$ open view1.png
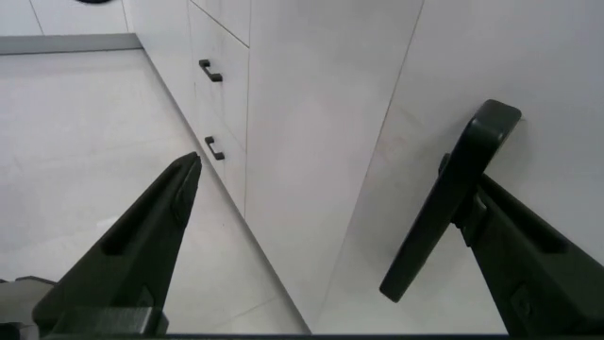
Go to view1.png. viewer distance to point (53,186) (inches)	37
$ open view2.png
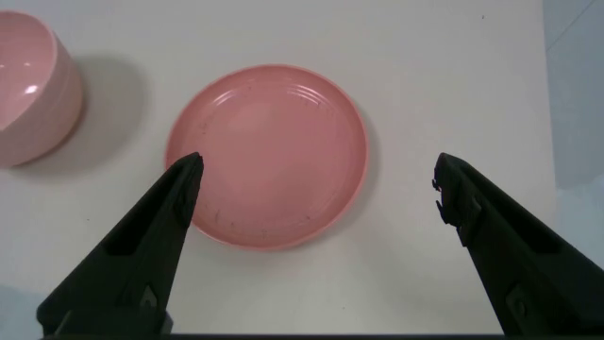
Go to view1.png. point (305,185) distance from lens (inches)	20
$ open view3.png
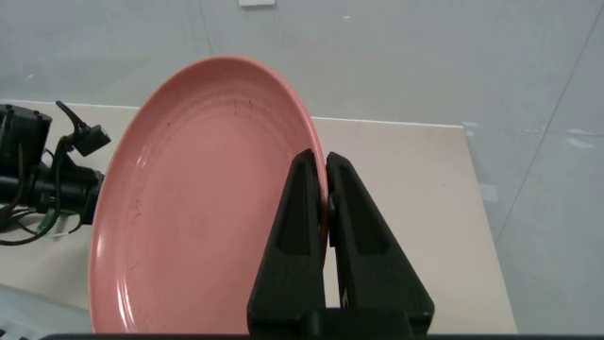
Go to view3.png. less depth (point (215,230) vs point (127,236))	point (215,230)
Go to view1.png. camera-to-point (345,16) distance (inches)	14
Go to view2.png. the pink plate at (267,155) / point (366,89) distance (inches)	4
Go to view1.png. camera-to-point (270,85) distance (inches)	22
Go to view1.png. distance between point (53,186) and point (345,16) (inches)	40
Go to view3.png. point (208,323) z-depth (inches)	6
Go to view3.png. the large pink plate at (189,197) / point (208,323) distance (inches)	3
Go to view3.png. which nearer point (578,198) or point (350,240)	point (350,240)
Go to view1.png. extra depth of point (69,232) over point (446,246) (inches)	21
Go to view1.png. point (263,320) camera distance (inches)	28
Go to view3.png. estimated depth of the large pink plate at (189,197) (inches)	7
